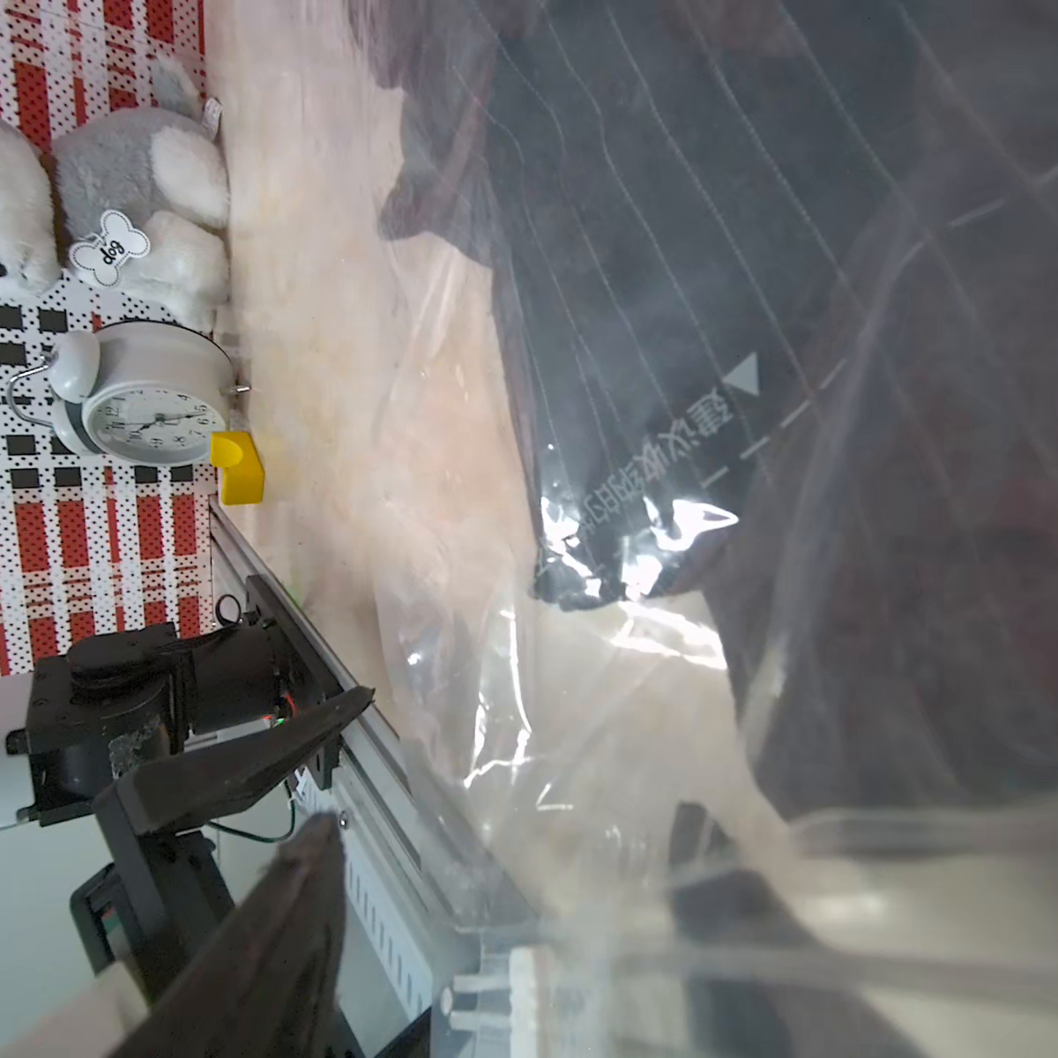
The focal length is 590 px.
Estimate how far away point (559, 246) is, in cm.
12.5
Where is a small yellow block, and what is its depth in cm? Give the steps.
Pixel: (237, 460)
Endpoints: (228, 431), (247, 503)
Size in the image = √((247 − 228)² + (503 − 431)²) = 74 px
True size ≈ 5.9 cm
Distance = focal length × true size ÷ size in the image = 590 × 5.9 ÷ 74 = 47.0 cm
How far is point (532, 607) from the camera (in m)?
0.188
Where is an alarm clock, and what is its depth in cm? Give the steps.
Pixel: (137, 376)
Endpoints: (113, 455), (136, 321)
Size in the image = √((136 − 113)² + (455 − 321)²) = 136 px
True size ≈ 10.0 cm
Distance = focal length × true size ÷ size in the image = 590 × 10.0 ÷ 136 = 43.4 cm
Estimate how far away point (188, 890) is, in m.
0.196
